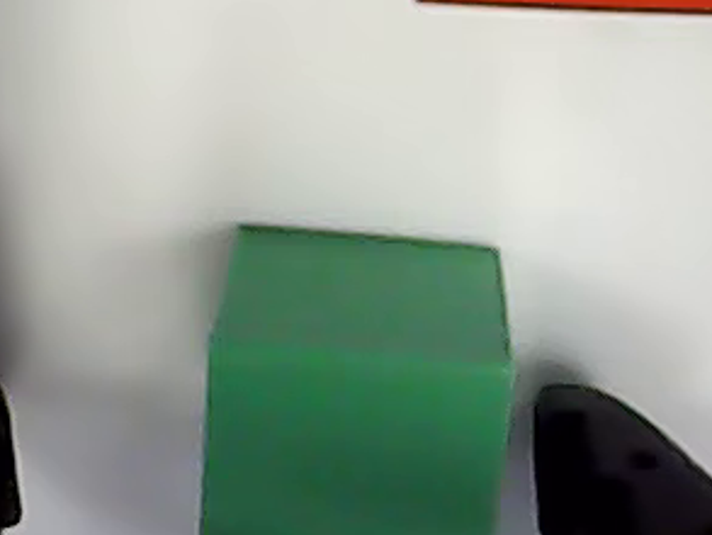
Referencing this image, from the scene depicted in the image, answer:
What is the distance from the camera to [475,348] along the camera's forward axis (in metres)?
0.096

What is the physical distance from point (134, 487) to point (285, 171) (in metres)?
0.032

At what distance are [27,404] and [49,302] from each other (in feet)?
0.034

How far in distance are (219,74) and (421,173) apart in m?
0.018

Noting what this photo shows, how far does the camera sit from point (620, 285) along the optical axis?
109mm

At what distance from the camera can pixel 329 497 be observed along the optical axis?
0.099 metres

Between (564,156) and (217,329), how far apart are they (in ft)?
0.101

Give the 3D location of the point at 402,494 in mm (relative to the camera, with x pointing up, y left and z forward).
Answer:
(-17, -3, 98)

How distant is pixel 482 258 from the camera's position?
0.108 m

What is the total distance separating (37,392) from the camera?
11.3cm

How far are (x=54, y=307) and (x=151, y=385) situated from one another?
11 millimetres

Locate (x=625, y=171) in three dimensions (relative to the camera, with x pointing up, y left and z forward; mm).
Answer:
(7, -21, 105)

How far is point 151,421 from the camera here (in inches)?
4.45

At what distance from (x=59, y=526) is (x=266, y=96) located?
4.5cm

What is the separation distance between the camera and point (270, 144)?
104 millimetres

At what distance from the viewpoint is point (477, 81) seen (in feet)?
0.336

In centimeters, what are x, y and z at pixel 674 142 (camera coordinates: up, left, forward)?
(1.0, -2.5, 10.4)

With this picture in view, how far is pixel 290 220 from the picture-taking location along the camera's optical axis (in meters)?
0.106
